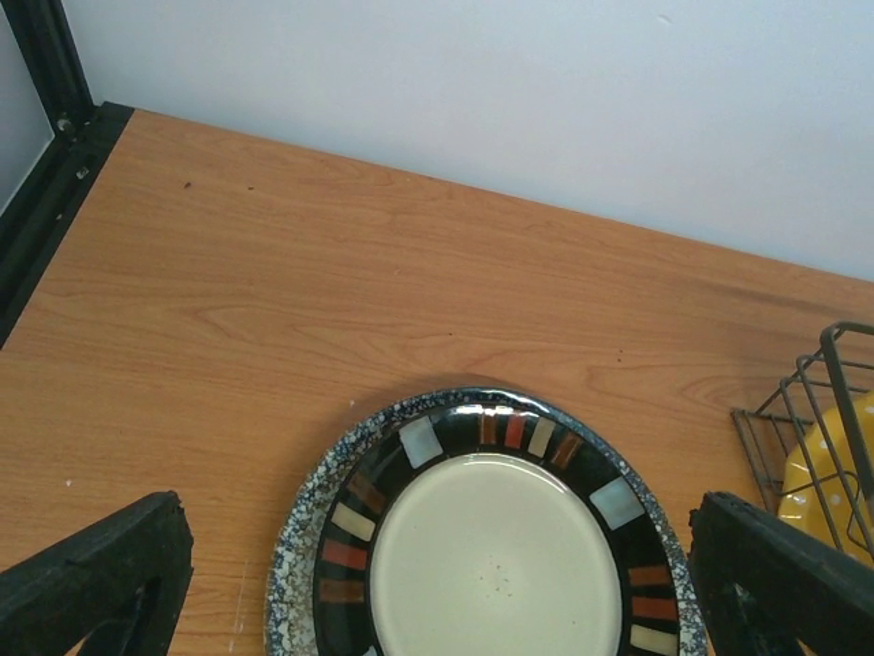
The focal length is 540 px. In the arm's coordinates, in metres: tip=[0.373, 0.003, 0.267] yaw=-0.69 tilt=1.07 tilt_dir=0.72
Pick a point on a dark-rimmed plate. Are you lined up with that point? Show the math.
Dark-rimmed plate: pixel (492, 561)
Going straight down, the gripper lands at: (319, 637)
Offset right in the image: about 0.103 m
Offset up in the image: about 0.046 m
Image right, in the arm's axes = (cos(yaw), sin(yaw)) = (cos(-0.69), sin(-0.69)) = (0.771, -0.637)
Image up, in the arm's axes = (-sin(yaw), cos(yaw)) = (0.637, 0.771)
Move = offset right * image right + offset up * image up = 0.103 * (0.771, -0.637) + 0.046 * (0.637, 0.771) = (0.109, -0.030) m
Target = tip + move = (0.373, 0.003) + (0.109, -0.030) = (0.482, -0.027) m
Distance to move = sqrt(0.109^2 + (-0.030)^2) = 0.113 m
Lined up (within 0.02 m)? 0.113 >= 0.02, so no
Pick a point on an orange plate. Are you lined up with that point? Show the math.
Orange plate: pixel (824, 472)
Going straight down, the gripper lands at: (319, 637)
Offset right in the image: about 0.362 m
Offset up in the image: about 0.116 m
Image right, in the arm's axes = (cos(yaw), sin(yaw)) = (cos(-0.69), sin(-0.69)) = (0.771, -0.637)
Image up, in the arm's axes = (-sin(yaw), cos(yaw)) = (0.637, 0.771)
Move = offset right * image right + offset up * image up = 0.362 * (0.771, -0.637) + 0.116 * (0.637, 0.771) = (0.353, -0.141) m
Target = tip + move = (0.373, 0.003) + (0.353, -0.141) = (0.726, -0.138) m
Distance to move = sqrt(0.353^2 + (-0.141)^2) = 0.380 m
Lined up (within 0.02 m)? 0.380 >= 0.02, so no
